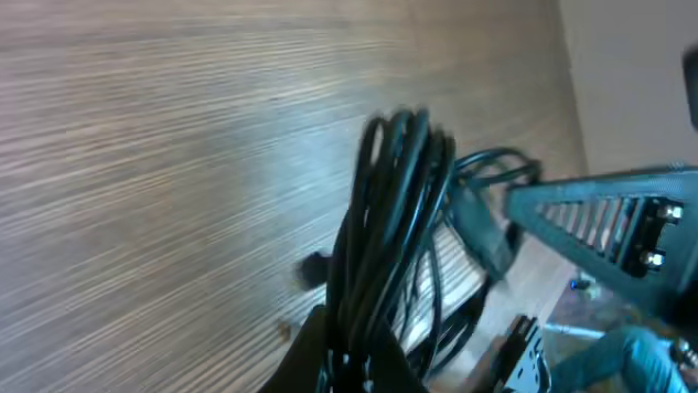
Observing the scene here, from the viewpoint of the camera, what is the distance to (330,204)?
0.274 metres

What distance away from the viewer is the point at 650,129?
0.637 meters

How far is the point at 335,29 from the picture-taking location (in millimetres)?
287

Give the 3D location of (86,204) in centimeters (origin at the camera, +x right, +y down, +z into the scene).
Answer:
(-12.9, 0.4, 17.4)

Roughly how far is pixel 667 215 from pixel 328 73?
22.4cm

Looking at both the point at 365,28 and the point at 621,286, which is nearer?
the point at 621,286

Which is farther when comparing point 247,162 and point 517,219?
point 247,162

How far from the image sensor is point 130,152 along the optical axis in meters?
0.187

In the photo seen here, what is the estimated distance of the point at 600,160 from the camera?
0.706 metres

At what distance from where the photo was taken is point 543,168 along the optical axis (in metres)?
0.557

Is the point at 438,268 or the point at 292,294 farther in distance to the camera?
the point at 438,268

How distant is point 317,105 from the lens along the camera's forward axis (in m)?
0.270

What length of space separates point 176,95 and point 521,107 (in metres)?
0.470

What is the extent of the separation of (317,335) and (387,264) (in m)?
0.022

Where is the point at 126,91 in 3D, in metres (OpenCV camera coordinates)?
(-0.117, -0.055, 0.187)

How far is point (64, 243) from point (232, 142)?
0.330 feet

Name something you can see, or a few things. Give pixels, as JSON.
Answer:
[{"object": "cords", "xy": [394, 219]}]

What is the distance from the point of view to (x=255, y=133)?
0.236 m
